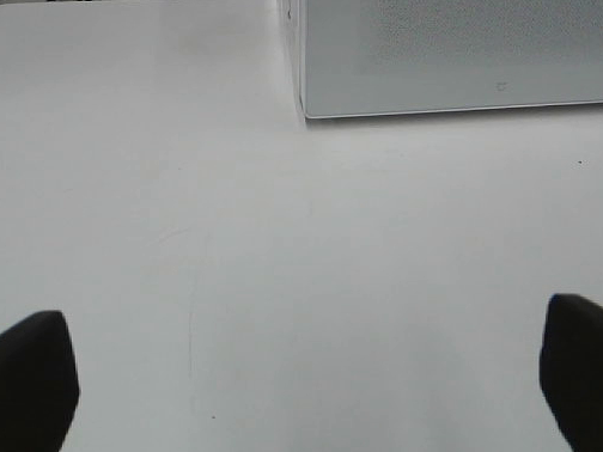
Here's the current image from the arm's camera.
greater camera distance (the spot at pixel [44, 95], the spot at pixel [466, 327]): the spot at pixel [44, 95]
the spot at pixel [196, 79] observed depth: 59.0 cm
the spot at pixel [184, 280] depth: 43.4 cm
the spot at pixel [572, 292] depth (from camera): 42.2 cm
